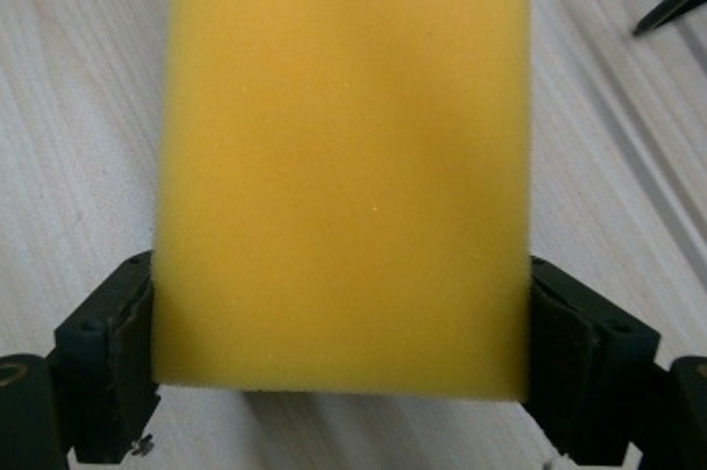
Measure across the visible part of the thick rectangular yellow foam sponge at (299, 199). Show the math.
Actual size ≈ 6.4 cm
Edges: (159, 199), (526, 199)
Apparent size = 526 - 159 = 367 px
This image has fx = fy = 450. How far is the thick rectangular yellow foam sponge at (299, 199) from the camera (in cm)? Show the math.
Depth = focal length × actual size / apparent size = 450 × 6.4 / 367 = 7.8 cm
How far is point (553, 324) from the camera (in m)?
0.07
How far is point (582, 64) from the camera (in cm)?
13.8
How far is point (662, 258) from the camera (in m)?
0.13
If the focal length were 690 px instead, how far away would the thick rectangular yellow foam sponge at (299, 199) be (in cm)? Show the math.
Depth = focal length × actual size / apparent size = 690 × 6.4 / 367 = 12.0 cm
